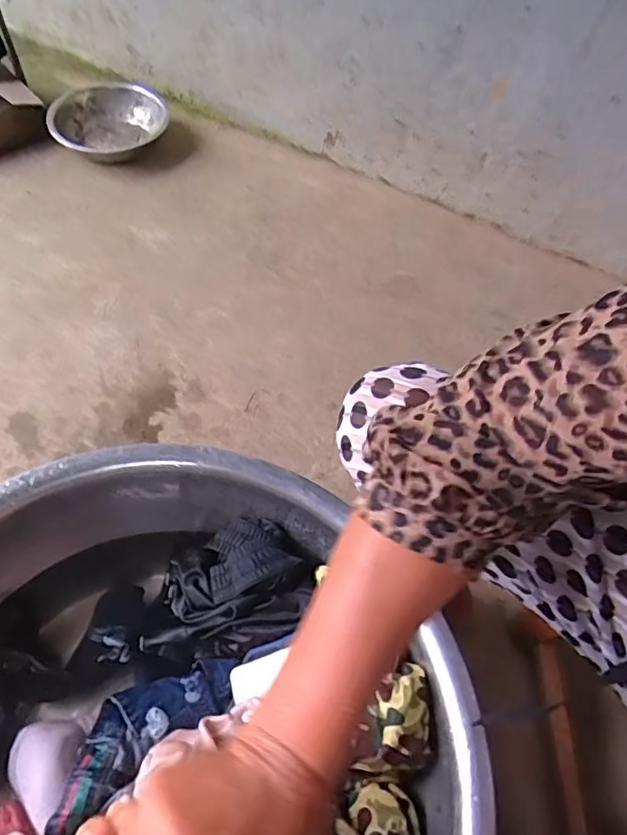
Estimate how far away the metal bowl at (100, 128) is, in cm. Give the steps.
Edge pixels: (45, 121), (169, 121)
Actual size ≈ 29.0 cm
Apparent size = 169 − 45 = 124 px
Focal length ≈ 570 px
Distance from the camera = focal length × actual size ÷ apparent size = 570 × 29.0 ÷ 124 = 133.3 cm
